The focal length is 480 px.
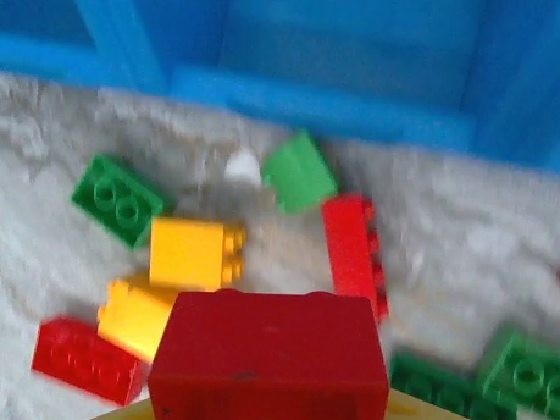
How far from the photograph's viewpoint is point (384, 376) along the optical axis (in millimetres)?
59

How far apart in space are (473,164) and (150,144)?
0.173 meters

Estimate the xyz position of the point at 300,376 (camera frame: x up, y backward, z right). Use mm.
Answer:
(-21, -58, 3)

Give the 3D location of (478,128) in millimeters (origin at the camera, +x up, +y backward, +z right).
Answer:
(30, -183, 75)

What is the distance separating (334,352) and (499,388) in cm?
20.1

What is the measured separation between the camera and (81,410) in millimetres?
291

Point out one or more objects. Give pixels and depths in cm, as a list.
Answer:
- red lego (266, 366): 6.0 cm

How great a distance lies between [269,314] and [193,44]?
0.592 ft

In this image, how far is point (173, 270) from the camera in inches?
9.44

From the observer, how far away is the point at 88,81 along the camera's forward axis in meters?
0.217

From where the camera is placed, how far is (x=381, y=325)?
25.4 centimetres

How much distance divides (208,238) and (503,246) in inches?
5.81

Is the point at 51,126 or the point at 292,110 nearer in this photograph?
the point at 292,110

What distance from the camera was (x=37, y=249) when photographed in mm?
289

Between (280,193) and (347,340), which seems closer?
(347,340)

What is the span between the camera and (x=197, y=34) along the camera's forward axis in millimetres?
223

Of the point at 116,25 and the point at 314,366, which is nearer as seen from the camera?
the point at 314,366

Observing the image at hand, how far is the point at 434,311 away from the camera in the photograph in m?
0.249
